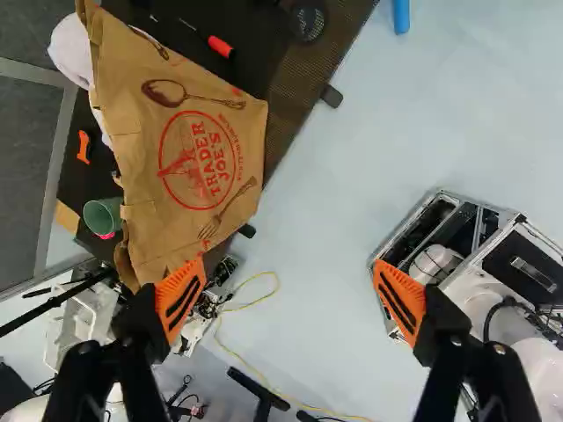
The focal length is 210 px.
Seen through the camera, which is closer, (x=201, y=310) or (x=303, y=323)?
(x=201, y=310)

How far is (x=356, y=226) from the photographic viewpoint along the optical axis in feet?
4.018

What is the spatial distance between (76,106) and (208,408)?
259.9 cm

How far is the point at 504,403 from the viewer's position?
7.6 centimetres

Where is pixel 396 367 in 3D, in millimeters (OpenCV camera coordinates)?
(747, 1033, 1443)

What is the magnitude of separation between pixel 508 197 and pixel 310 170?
1.004 m

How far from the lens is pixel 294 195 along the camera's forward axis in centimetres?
125.0

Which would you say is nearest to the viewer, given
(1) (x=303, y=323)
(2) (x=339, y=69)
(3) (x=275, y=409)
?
(2) (x=339, y=69)

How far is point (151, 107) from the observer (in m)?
0.315

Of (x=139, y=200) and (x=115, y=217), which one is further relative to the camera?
(x=115, y=217)

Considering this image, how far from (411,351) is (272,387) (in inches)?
45.43

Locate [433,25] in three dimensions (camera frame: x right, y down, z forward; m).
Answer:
(0.639, -0.856, 0.895)

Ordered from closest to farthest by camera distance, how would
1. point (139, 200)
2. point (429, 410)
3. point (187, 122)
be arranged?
point (429, 410) → point (139, 200) → point (187, 122)

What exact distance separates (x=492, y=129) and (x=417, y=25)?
0.586 metres

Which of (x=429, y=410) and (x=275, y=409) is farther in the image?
(x=275, y=409)

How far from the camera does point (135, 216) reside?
1.011 feet

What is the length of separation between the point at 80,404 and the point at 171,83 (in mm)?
390

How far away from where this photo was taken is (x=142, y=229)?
0.326 m

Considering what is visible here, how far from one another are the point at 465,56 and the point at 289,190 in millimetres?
1022

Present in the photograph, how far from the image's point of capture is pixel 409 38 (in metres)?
0.926

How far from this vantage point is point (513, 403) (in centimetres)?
7.5

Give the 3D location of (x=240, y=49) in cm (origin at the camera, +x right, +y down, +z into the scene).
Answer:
(-11.6, -40.7, 49.9)

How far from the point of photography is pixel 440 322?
0.114 m
